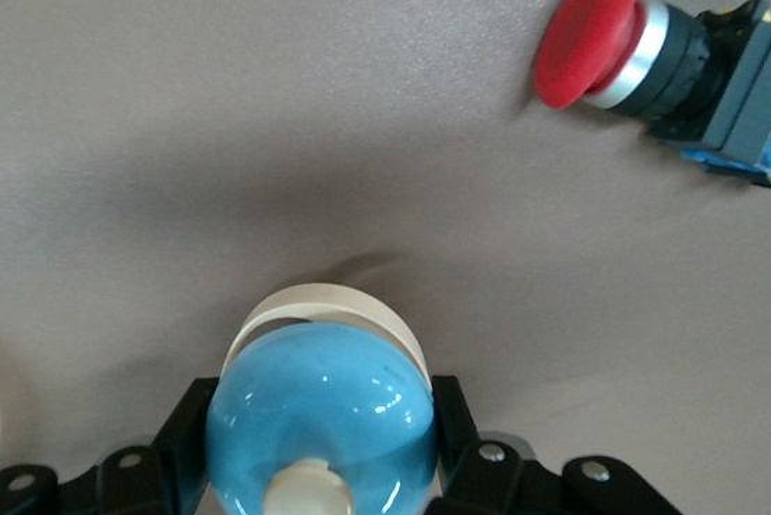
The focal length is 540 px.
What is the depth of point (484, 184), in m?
0.161
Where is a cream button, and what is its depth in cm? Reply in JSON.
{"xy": [308, 501], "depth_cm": 11.1}
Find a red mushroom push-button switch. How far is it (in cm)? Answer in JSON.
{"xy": [664, 71], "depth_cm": 12.6}
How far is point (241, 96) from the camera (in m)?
0.159
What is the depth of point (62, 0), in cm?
15.5
